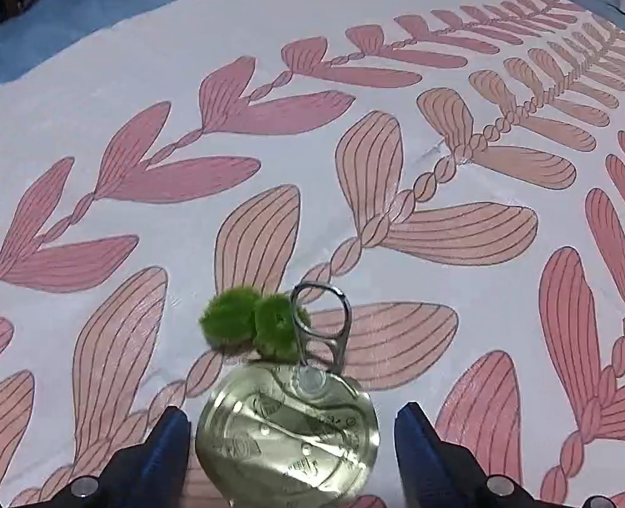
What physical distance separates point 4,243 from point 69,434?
107 millimetres

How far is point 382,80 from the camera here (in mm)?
208

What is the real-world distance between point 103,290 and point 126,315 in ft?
0.052

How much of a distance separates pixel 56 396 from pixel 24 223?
96 mm

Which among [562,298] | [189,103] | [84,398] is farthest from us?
[189,103]

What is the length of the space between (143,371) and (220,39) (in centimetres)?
25.2

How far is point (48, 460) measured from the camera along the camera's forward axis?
8.5 cm

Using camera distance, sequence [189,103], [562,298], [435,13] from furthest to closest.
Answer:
[435,13] → [189,103] → [562,298]

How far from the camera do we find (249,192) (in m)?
0.150

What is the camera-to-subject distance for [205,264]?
0.130m

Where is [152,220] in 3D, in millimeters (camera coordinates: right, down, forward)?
(-62, -14, 143)

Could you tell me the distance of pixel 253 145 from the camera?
0.554 feet

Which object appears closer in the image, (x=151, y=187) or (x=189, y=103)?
(x=151, y=187)

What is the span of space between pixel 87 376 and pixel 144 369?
0.021 m

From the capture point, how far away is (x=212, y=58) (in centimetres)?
23.3

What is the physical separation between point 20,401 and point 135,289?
5.9 cm

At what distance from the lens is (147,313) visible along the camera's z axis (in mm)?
118

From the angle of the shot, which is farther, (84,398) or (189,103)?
(189,103)

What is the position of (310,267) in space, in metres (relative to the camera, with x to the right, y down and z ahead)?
(-0.001, 0.005, 0.128)

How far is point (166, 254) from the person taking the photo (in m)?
0.133

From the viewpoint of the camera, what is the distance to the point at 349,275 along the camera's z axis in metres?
0.126

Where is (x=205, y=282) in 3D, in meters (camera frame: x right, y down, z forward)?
(-0.035, 0.009, 0.125)
